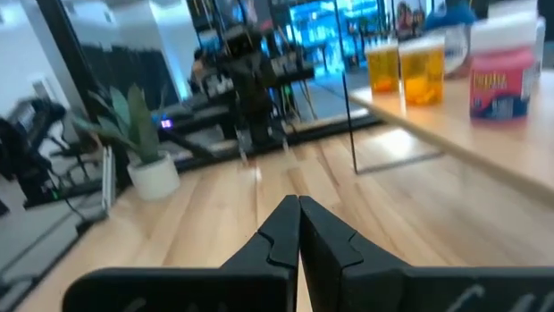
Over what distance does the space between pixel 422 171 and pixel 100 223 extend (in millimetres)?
597

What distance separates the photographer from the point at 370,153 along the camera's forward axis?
591 mm

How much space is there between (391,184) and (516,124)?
9.76 inches

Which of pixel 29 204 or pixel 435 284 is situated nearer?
pixel 435 284

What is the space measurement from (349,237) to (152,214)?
547 mm

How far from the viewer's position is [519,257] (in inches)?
11.37

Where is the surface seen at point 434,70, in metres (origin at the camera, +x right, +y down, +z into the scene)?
(0.168, -0.091, 0.310)

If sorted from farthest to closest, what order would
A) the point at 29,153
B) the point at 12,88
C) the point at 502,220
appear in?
the point at 12,88, the point at 29,153, the point at 502,220

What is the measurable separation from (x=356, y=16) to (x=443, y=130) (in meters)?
3.494

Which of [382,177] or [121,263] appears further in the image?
[382,177]

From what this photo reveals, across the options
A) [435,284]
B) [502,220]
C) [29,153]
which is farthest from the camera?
[29,153]

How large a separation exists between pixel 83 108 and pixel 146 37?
231.7 cm

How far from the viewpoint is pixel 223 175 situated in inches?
25.47

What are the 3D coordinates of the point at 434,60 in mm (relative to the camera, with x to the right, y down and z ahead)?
(167, -101, 308)

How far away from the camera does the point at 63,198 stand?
74.1cm

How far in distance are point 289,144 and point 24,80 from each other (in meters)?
3.630

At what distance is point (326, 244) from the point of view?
0.226 ft

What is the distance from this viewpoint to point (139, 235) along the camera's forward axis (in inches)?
18.94

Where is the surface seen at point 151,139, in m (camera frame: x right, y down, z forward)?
(-0.272, -0.035, 0.623)

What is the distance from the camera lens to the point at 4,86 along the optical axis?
2.959 metres

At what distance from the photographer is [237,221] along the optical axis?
45.9 centimetres

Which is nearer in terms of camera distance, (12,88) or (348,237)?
(348,237)

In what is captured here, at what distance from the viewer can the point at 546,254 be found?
0.939ft
